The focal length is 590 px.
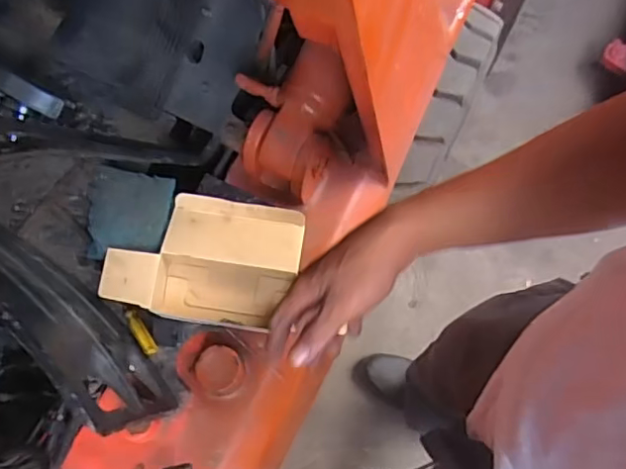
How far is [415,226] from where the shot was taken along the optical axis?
0.450m

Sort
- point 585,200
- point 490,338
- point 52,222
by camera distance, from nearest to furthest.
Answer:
point 585,200, point 490,338, point 52,222

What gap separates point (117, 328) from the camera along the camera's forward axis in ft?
2.448

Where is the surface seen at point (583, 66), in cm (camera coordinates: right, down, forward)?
(79.3, -49.2, 176.0)

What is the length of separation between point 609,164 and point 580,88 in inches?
58.57

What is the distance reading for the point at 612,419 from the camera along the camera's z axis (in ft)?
0.948

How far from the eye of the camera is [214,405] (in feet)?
2.500

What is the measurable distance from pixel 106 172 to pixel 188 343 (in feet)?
0.835

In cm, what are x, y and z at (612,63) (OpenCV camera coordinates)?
(84.7, -48.4, 170.3)

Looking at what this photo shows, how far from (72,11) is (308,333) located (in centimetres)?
73.8

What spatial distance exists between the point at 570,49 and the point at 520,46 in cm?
14.2

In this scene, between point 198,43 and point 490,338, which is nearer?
point 490,338

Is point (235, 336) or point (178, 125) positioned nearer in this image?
point (235, 336)

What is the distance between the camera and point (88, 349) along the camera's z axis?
632mm

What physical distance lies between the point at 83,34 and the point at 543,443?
2.870 ft

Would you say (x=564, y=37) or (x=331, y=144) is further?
(x=564, y=37)

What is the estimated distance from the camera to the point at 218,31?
84.8cm

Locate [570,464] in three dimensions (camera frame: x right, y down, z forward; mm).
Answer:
(139, 125, 324)

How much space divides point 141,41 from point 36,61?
0.555 feet

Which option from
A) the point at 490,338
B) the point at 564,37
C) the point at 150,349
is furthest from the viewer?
the point at 564,37

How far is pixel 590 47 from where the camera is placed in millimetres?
1776

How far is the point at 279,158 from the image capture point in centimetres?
74.3

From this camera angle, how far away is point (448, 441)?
21.62 inches
